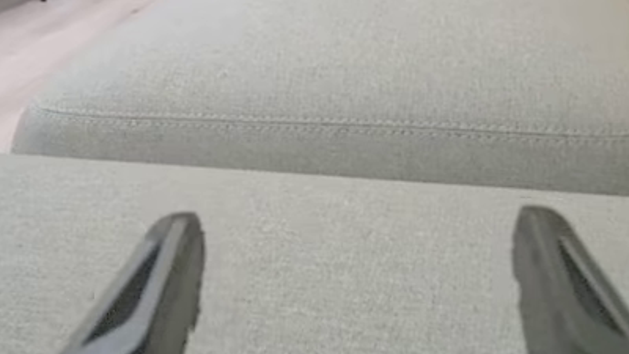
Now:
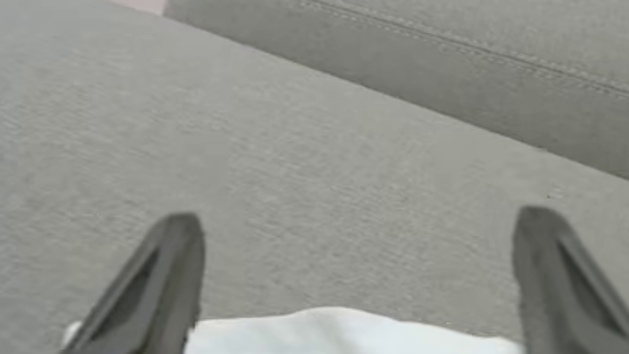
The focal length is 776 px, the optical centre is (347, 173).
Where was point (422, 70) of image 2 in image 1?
[251, 152]
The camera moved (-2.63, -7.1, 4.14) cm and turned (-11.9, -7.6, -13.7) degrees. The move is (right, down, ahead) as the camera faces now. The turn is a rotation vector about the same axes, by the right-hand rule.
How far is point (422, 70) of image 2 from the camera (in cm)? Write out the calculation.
Match in image 1: (251, 152)
Lens distortion: small
With the camera's turn undone = (251, 152) rotated by (11.9, 7.6, 13.7) degrees = (380, -21)
Parallax in y = -21 − 70 = -91 px
Pixels from centre = -21 − 173 = -194 px
Depth = (focal length × move down − pixels from centre × move ahead) / parallax = (776 × (-7.1) − (-194) × 4.14) / (-91) = (-5509.6 − (-803.16)) / (-91) = -4706.44 / (-91) = 51.7 cm
